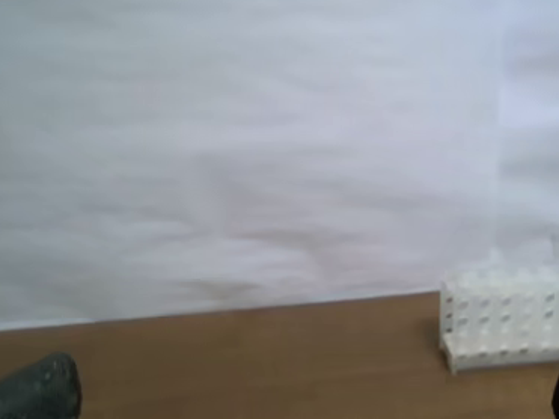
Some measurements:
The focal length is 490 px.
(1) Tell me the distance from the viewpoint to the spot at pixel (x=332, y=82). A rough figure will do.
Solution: The spot at pixel (x=332, y=82) sits about 0.59 m away.
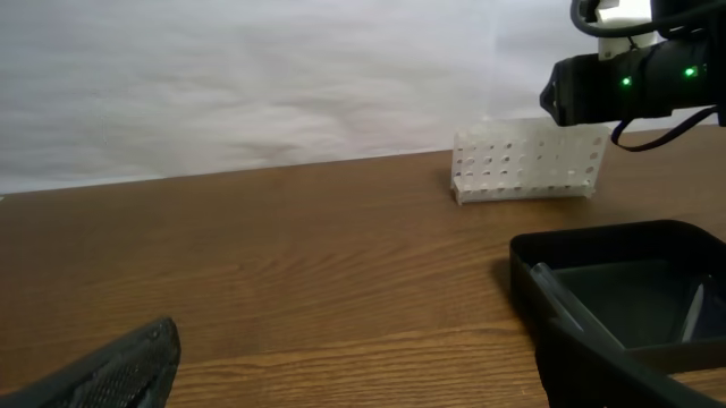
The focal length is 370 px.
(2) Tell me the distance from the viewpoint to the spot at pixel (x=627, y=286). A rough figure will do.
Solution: The spot at pixel (x=627, y=286) sits about 0.34 m away.
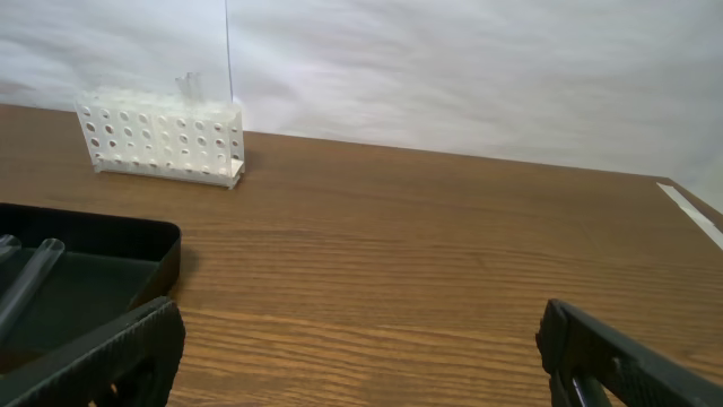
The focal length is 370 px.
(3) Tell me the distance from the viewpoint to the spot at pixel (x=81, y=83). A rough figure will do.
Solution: The spot at pixel (x=81, y=83) sits about 0.59 m away.
